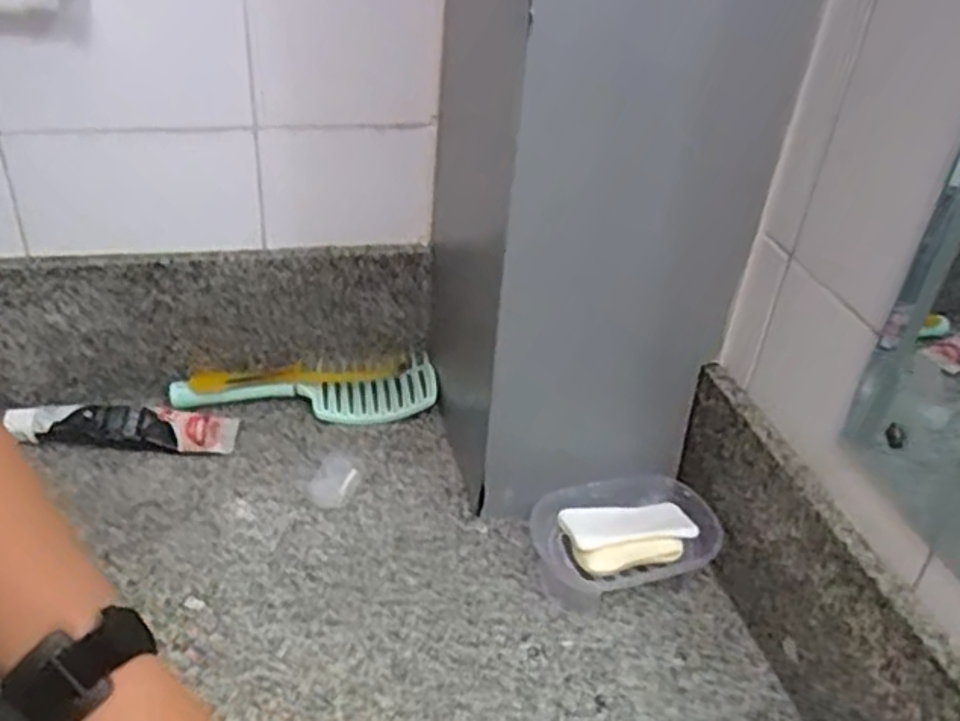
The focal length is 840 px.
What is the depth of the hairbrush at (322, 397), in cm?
83.2
